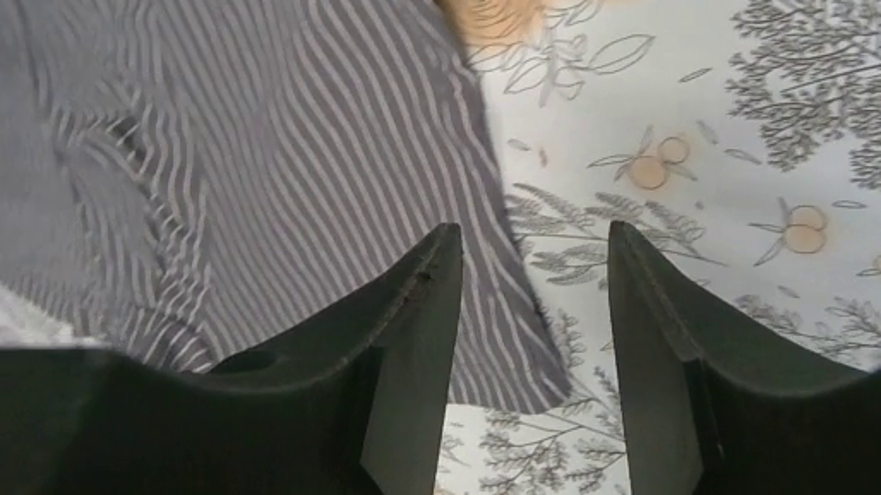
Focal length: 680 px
Is the striped cloth located at (237,110) most distant from the left or right edge of the photo?
Right
To get the striped cloth located at (237,110) centred in the shot as soon as possible, should the camera turn right or left?
Left
